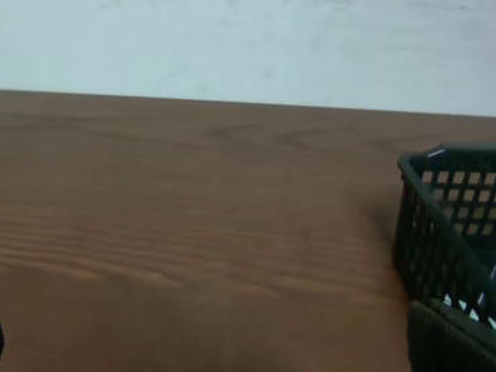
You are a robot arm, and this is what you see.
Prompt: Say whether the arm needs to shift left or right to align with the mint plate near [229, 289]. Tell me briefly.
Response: I don't see any mint plate in this image.

Prompt: Determine whether the black basket near [475, 214] is within 0.6 meters of the end-effector fingertips.
Response: Yep.

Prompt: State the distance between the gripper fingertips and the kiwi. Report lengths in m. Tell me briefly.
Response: The camera can't see the kiwi from here.

